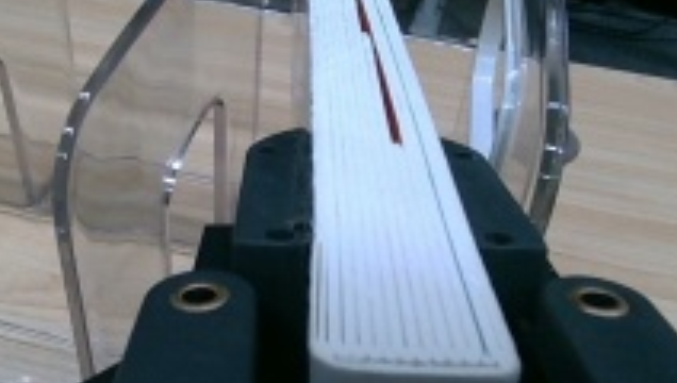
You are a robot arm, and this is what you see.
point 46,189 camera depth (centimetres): 27.6
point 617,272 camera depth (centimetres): 28.2
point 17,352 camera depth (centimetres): 22.3
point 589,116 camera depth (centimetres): 36.9
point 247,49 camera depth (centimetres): 23.5
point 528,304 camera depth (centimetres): 8.1
